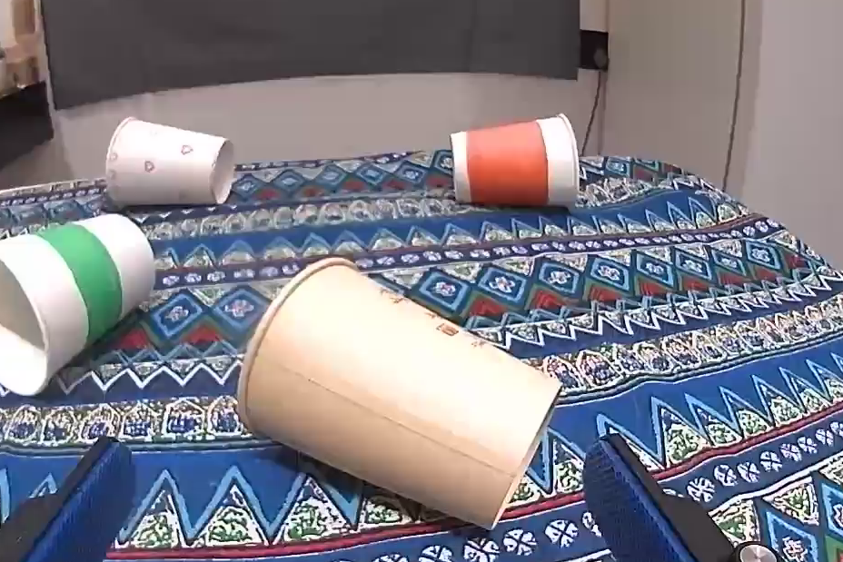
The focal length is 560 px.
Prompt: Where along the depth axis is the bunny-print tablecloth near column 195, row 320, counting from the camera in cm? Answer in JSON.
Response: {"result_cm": null}

